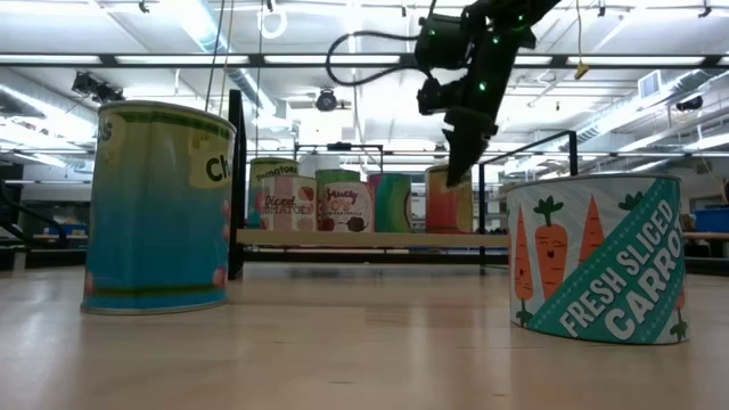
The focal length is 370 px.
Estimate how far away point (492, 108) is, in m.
0.492
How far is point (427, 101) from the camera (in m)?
0.494
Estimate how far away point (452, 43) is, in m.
0.494
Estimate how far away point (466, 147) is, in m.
0.477
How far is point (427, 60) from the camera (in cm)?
52.9
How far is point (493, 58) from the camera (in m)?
0.476
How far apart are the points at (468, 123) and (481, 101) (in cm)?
7.4
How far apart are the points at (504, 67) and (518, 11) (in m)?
0.070
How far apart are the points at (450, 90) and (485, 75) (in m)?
0.047
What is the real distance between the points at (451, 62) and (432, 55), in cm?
2.8
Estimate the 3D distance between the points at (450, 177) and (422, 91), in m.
0.120
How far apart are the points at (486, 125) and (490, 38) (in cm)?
13.4
